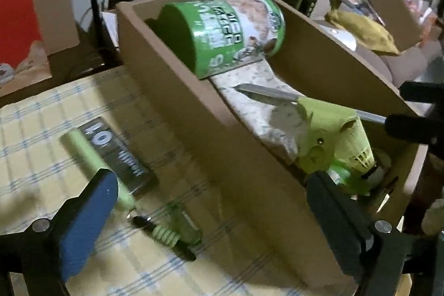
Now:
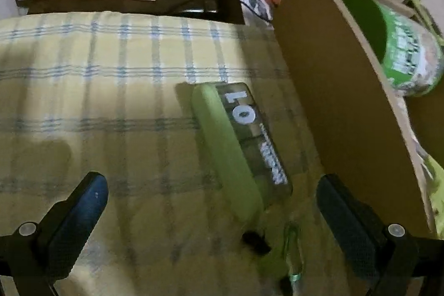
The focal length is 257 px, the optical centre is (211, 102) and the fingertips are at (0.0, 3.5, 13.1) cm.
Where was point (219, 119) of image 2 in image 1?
[85, 148]
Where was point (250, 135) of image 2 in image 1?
[110, 150]
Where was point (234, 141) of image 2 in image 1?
[99, 158]
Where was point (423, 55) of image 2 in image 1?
[245, 20]
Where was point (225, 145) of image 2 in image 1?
[92, 163]
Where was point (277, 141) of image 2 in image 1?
[139, 147]
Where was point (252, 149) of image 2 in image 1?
[113, 159]
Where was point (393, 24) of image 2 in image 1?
[196, 14]
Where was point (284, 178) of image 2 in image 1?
[145, 170]
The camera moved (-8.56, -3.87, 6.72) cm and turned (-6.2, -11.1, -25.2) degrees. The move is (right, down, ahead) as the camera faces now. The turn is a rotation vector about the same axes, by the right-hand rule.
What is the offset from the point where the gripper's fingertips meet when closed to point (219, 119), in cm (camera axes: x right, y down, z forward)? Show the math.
Match in image 1: (85, 148)
Lens distortion: too large to triangulate
Depth ≈ 17.7 cm
Right of the camera = (x − centre x) × depth / focal length = (219 − 211) × 17.7 / 257 = 0.6 cm
Down from the camera = (y − centre y) × depth / focal length = (119 − 102) × 17.7 / 257 = 1.2 cm
From the fingertips = (right, down, depth) − fingertips = (0.6, 1.2, 17.7) − (0.0, 3.5, 13.1) = (0.6, -2.3, 4.6) cm
Between the fingers? no
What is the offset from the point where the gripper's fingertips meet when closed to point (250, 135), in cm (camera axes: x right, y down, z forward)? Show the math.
Match in image 1: (110, 150)
Lens distortion: too large to triangulate
Depth ≈ 18.0 cm
Right of the camera = (x − centre x) × depth / focal length = (250 − 211) × 18.0 / 257 = 2.7 cm
Down from the camera = (y − centre y) × depth / focal length = (135 − 102) × 18.0 / 257 = 2.3 cm
From the fingertips = (right, down, depth) − fingertips = (2.7, 2.3, 18.0) − (0.0, 3.5, 13.1) = (2.7, -1.2, 4.9) cm
Between the fingers? no
